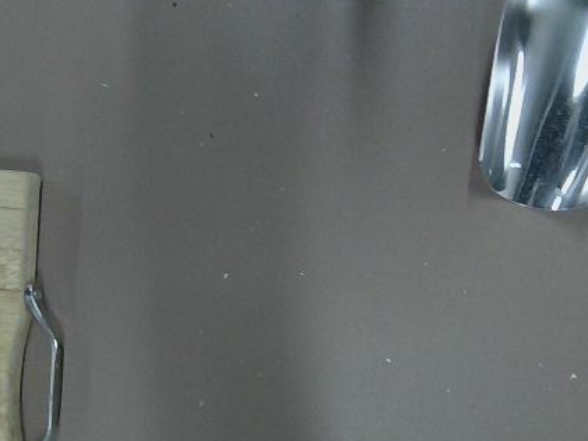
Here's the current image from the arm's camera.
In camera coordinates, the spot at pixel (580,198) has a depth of 338 millimeters.
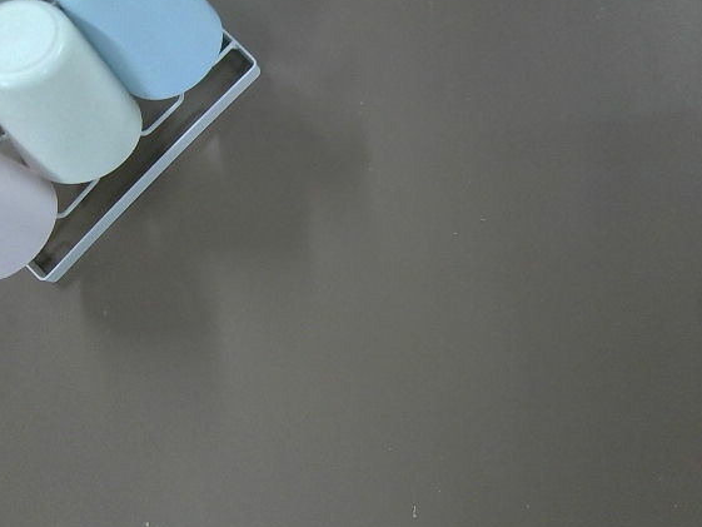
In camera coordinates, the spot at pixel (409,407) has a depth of 406 millimeters.
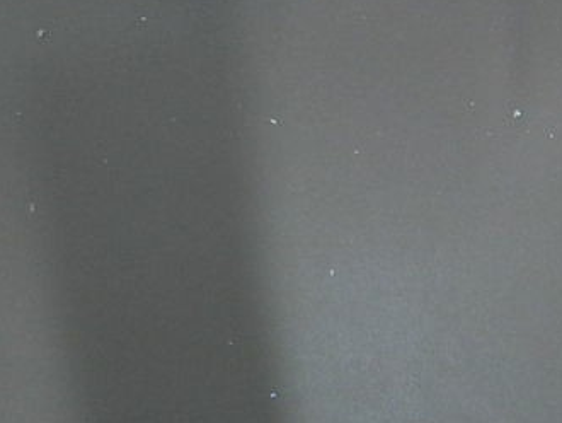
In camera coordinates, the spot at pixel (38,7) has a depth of 338 millimeters.
